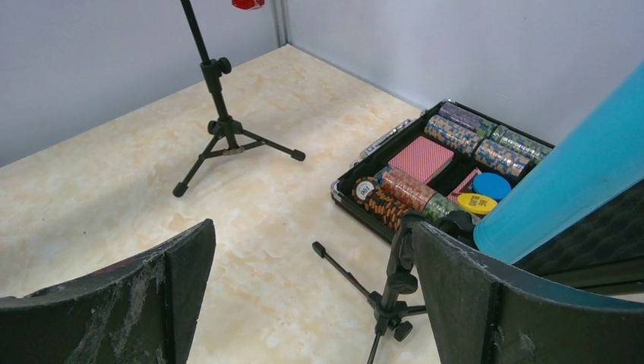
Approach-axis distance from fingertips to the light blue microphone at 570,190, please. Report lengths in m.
Approx. 0.014m.
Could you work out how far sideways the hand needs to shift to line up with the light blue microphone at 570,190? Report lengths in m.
0.118m right.
